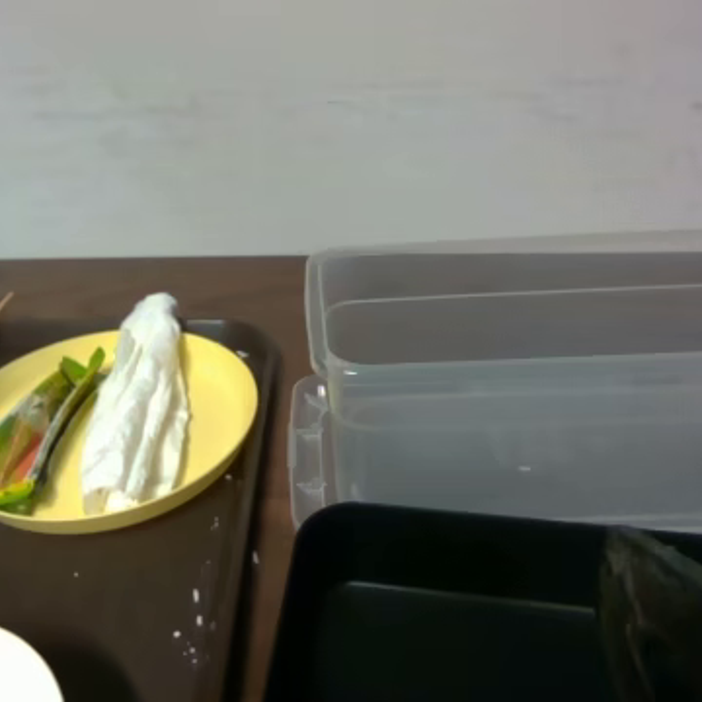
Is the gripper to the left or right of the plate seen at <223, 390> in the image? right
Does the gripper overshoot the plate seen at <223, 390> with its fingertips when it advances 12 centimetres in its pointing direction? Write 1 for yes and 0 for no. 0
